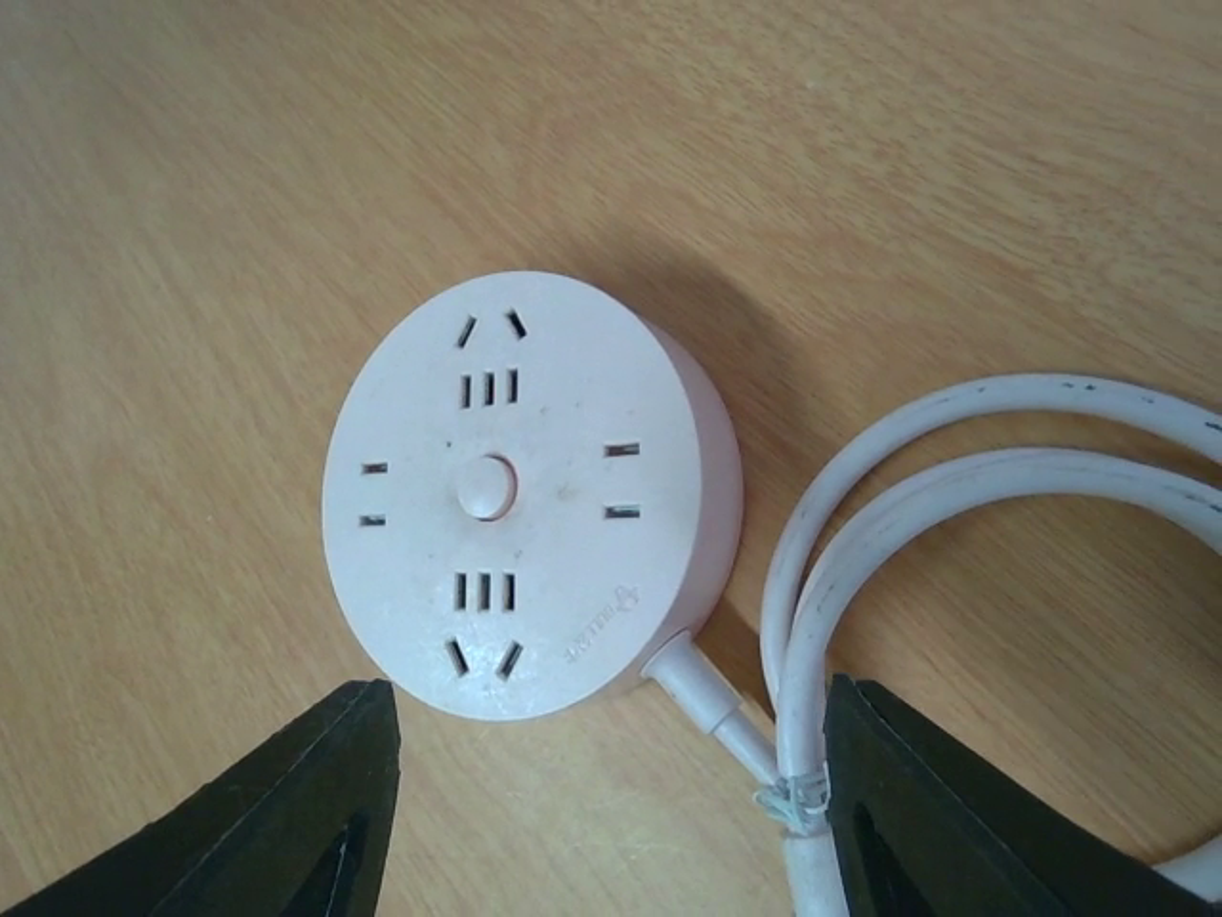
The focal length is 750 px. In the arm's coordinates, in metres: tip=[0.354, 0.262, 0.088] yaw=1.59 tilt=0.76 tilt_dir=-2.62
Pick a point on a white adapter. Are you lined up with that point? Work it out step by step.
White adapter: at (531, 482)
Spot straight below the gripper: (755, 670)
Offset right in the image ≈ -0.041 m
Offset up in the image ≈ 0.040 m
Image right, in the arm's axes = (cos(yaw), sin(yaw)) = (cos(1.59), sin(1.59)) = (-0.019, 1.000)
Image up, in the arm's axes = (-sin(yaw), cos(yaw)) = (-1.000, -0.019)
Move = offset right × image right + offset up × image up = -0.041 × (-0.019, 1.000) + 0.040 × (-1.000, -0.019) = (-0.039, -0.042) m
Goal = tip + move = (0.354, 0.262) + (-0.039, -0.042) = (0.315, 0.220) m
Length of the move = √((-0.039)² + (-0.042)²) = 0.057 m
Lined up (within 0.02 m)? 0.057 ≥ 0.02, so no
